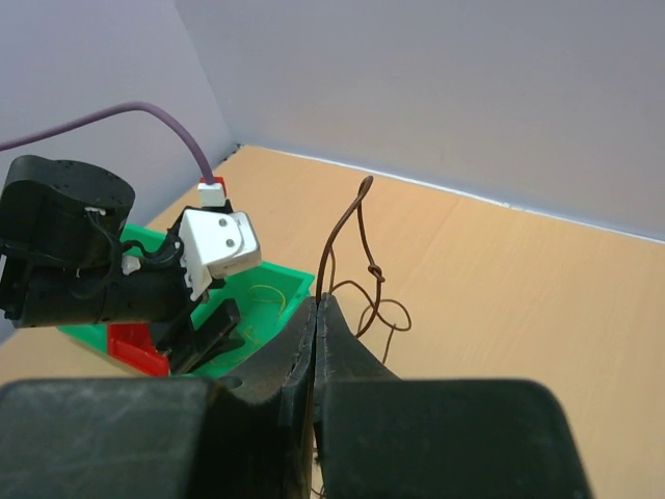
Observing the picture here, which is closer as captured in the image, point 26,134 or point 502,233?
point 502,233

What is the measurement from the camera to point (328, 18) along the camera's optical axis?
0.59 m

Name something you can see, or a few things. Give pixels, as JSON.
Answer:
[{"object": "small knot", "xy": [376, 273]}]

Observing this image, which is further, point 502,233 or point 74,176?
point 502,233

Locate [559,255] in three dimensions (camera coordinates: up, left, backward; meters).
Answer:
(-0.004, -0.297, -0.538)

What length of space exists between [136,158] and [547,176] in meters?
0.71

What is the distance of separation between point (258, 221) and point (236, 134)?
0.33m

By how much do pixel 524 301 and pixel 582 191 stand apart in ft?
0.59

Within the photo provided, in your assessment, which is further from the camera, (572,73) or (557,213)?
(557,213)

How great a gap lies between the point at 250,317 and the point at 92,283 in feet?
0.94

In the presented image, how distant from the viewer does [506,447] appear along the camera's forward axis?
0.03 metres

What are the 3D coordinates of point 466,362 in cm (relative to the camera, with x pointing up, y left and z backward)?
(-12.4, -14.9, -46.3)

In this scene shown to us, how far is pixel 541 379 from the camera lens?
0.43m

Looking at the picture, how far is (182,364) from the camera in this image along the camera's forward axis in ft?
1.19

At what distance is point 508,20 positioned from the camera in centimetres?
45.7

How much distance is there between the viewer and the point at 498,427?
0.03 metres

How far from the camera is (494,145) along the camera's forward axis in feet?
1.90

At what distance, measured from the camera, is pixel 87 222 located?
0.27 metres
